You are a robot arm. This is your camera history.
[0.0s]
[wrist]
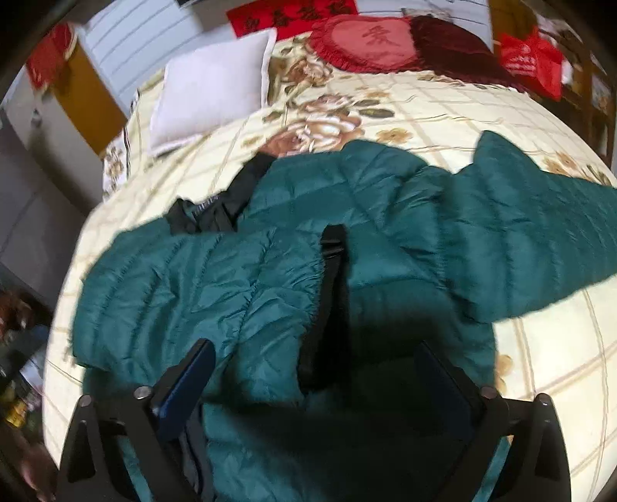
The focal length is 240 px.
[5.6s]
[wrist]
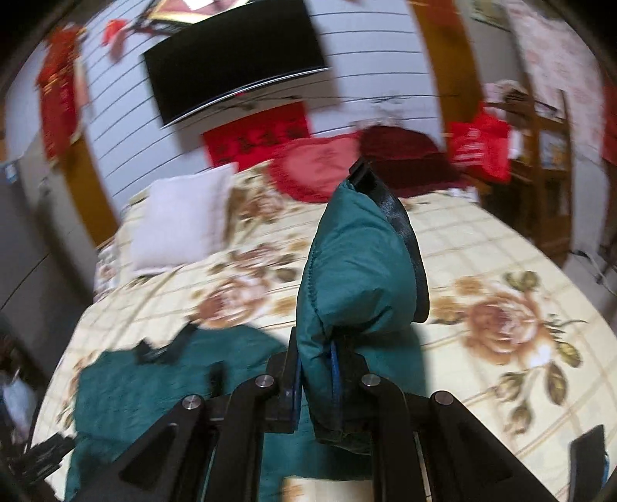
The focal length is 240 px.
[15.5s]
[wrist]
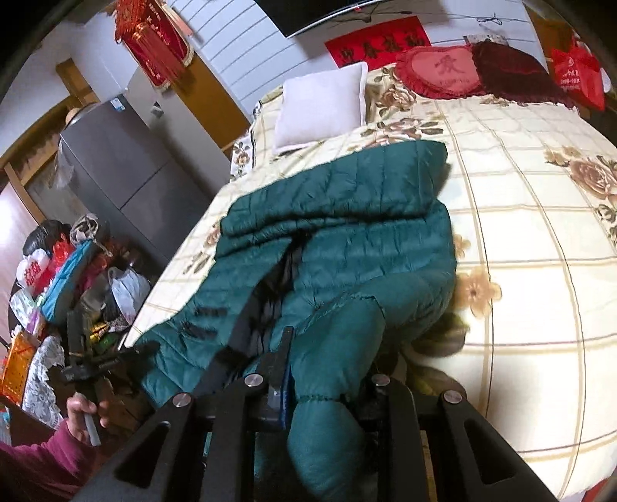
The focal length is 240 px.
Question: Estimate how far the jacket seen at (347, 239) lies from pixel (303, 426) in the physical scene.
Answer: 27.5 cm.

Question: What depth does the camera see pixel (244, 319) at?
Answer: 30.1 cm.

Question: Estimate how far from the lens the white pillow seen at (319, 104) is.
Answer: 75.2 cm.

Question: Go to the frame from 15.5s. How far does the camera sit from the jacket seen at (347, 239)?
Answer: 31.7 cm.

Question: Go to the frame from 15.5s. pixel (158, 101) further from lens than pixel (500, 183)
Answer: Yes.

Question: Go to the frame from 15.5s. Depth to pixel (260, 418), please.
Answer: 6.6 cm.

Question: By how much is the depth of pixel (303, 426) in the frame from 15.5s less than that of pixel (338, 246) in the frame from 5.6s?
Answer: 3.7 cm.

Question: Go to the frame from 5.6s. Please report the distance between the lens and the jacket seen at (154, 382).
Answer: 27.7 cm.

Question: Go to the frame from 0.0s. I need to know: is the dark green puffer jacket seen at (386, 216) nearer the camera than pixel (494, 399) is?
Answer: No.

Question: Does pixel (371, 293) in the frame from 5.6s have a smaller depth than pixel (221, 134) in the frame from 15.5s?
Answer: Yes.

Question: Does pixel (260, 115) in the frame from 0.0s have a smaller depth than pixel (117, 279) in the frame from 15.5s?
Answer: Yes.

